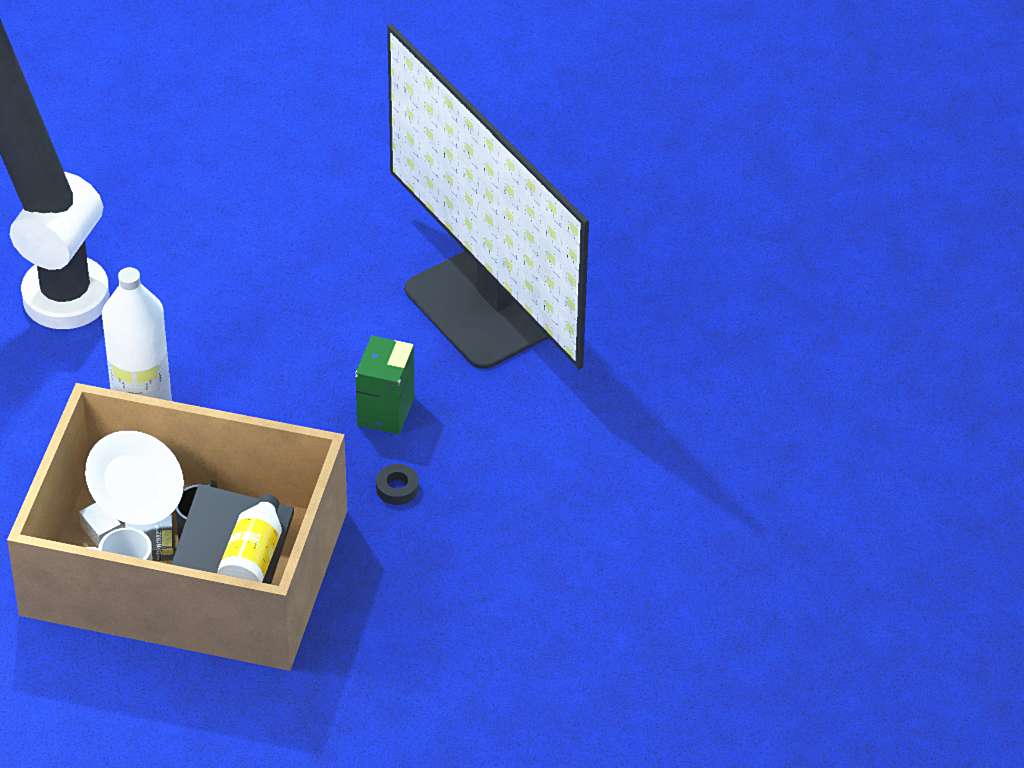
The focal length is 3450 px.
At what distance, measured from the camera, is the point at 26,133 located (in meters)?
5.02

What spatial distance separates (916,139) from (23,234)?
57.16 inches

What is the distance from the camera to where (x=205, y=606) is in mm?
4771

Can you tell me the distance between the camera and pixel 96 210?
16.994 ft

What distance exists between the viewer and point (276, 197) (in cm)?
545.6

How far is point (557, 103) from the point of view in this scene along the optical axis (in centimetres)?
560.7

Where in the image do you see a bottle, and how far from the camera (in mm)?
[136, 339], 4948 mm

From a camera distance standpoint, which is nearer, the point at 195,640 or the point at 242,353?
the point at 195,640

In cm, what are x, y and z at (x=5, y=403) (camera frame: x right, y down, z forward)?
(-75.7, 2.9, 516.1)

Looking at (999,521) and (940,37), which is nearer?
(999,521)

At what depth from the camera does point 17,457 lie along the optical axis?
509.0cm

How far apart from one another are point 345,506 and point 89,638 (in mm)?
422

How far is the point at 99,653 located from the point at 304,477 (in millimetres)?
392

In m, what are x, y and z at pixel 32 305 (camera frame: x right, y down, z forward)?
(-0.729, -0.119, 5.249)

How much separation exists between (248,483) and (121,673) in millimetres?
360

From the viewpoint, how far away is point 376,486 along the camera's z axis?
5.04m

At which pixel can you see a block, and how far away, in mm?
(97, 523), 4960 mm

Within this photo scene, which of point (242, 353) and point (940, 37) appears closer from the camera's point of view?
point (242, 353)

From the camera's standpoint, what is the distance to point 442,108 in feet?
16.74
